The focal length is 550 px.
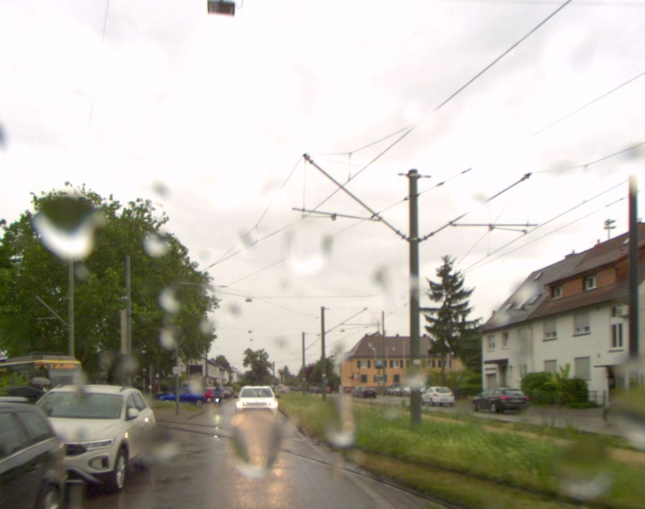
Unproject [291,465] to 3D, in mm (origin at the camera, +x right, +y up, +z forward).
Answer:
(-625, -4135, 10215)

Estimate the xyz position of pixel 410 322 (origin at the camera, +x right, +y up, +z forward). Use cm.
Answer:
(224, -183, 1458)

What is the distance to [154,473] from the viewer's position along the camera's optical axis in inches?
371

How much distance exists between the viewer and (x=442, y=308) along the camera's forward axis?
5978 cm

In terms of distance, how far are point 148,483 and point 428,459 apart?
5.32 meters

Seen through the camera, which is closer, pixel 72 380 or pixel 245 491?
pixel 245 491

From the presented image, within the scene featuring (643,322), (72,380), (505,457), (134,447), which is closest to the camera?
(134,447)

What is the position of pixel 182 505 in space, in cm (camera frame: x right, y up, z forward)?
(-196, -346, 693)

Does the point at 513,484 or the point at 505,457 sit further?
the point at 505,457

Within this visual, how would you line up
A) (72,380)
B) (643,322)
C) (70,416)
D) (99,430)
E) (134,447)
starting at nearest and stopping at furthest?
1. (99,430)
2. (134,447)
3. (70,416)
4. (72,380)
5. (643,322)

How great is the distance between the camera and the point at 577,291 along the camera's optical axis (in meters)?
39.1

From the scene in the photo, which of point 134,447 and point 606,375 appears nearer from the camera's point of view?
point 134,447

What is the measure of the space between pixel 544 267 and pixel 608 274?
16.2 m

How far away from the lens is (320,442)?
540 inches

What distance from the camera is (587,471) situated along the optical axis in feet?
28.2

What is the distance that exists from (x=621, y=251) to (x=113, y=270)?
1284 inches

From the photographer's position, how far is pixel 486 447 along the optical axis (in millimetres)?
10626

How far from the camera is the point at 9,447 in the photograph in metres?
4.26

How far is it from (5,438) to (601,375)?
3640 cm

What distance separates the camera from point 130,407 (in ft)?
28.8

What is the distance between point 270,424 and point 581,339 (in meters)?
24.9

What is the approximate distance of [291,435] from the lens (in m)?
16.2

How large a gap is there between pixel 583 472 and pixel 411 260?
7405 mm
